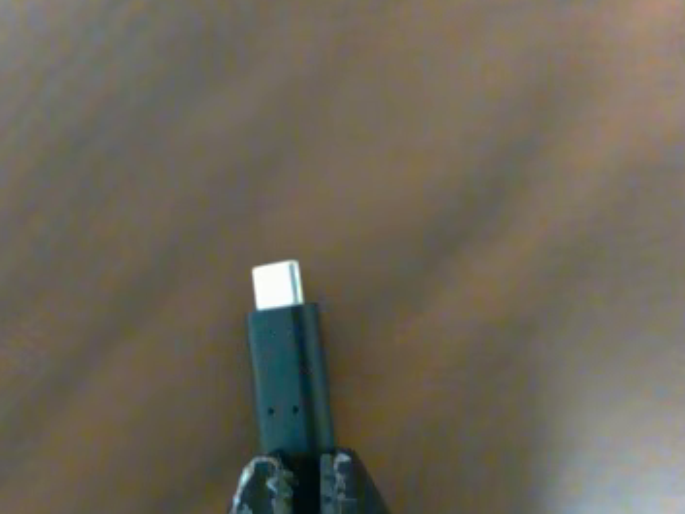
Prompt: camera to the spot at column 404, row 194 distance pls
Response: 0.103 metres from the camera.

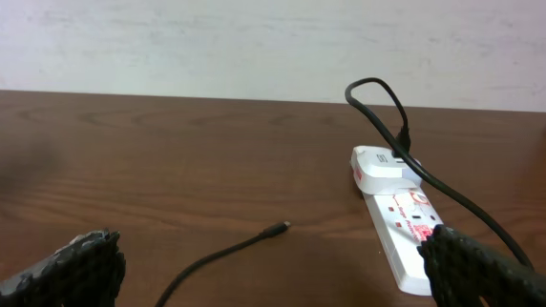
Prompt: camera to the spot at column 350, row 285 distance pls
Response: 0.269 metres from the camera.

